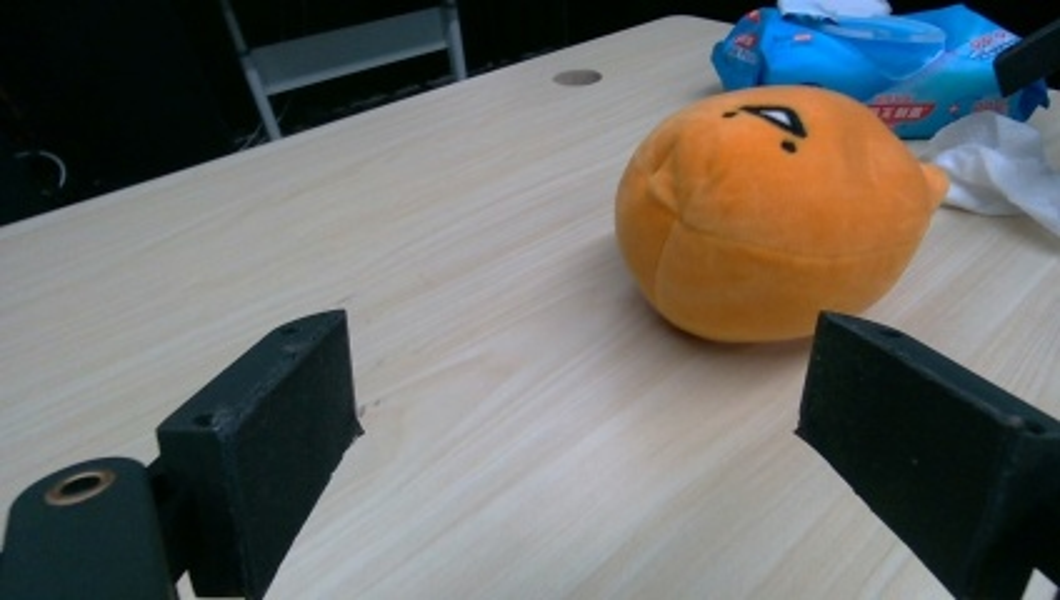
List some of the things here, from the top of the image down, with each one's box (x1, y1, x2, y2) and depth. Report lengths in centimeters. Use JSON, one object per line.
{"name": "blue wet wipes pack", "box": [712, 5, 1048, 140], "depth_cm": 37.1}
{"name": "orange plush toy", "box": [615, 85, 948, 342], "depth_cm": 19.6}
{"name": "white tissue", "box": [922, 112, 1060, 235], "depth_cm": 31.2}

